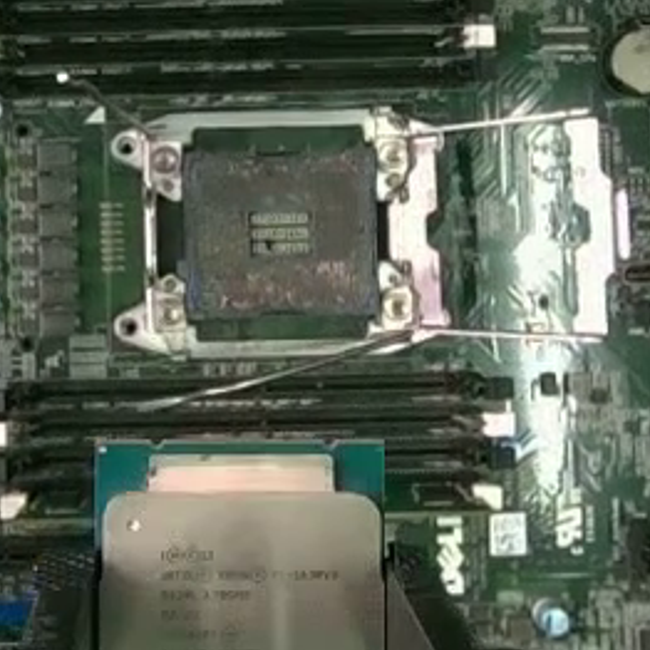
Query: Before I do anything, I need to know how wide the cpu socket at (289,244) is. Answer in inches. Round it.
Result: Somewhere near 3 in.
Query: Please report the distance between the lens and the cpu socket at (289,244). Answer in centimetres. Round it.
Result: Roughly 30 cm.
